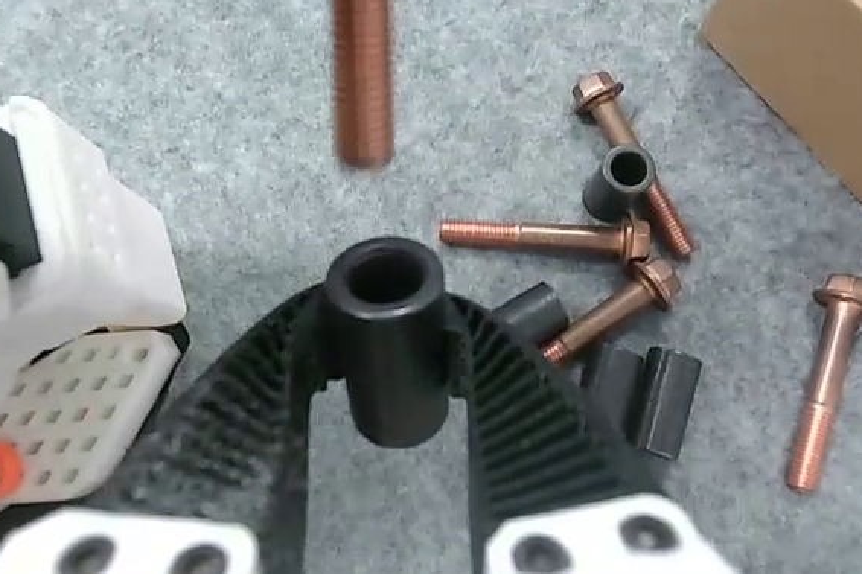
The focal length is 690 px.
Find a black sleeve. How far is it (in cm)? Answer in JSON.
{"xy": [389, 344], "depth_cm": 11.8}
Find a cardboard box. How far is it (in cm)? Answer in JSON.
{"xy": [839, 64], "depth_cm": 22.0}
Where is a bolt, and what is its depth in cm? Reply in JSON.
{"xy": [363, 32], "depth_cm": 10.7}
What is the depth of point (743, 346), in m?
0.24
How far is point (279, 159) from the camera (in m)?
0.26
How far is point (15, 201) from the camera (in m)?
0.15
